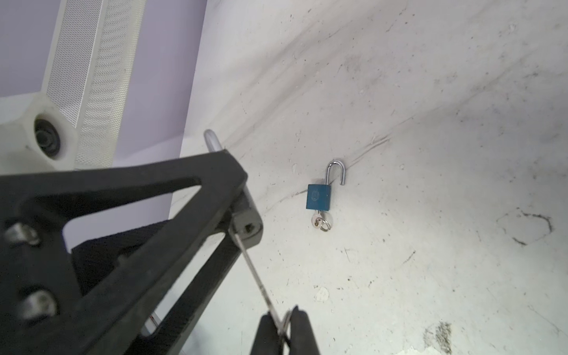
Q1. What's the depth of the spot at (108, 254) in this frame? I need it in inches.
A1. I'd say 4.5 in.

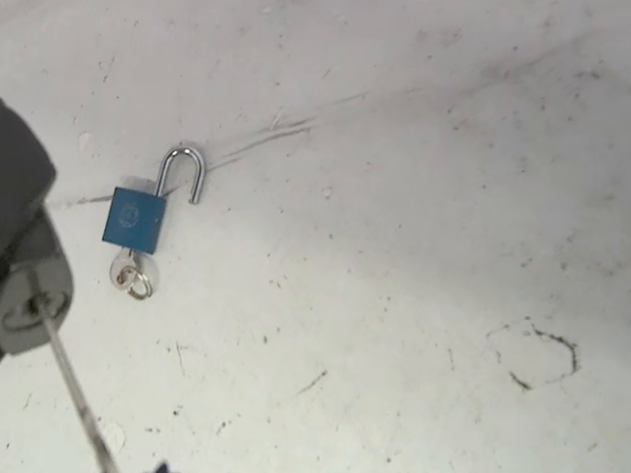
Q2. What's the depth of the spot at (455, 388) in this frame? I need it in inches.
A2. I'd say 9.9 in.

